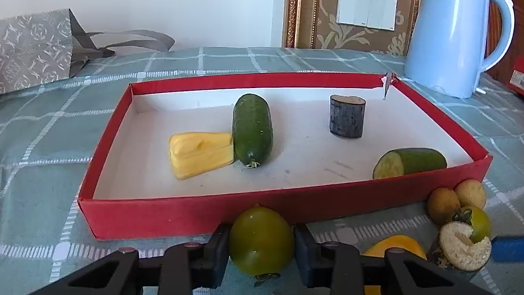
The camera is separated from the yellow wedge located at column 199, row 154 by 8.0 in.
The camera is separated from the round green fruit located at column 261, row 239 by 5.1 in.
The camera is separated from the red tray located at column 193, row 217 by 6.0 in.
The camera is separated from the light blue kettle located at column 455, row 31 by 15.8 in.
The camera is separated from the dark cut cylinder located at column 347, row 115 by 10.6 in.
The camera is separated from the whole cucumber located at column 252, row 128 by 8.9 in.
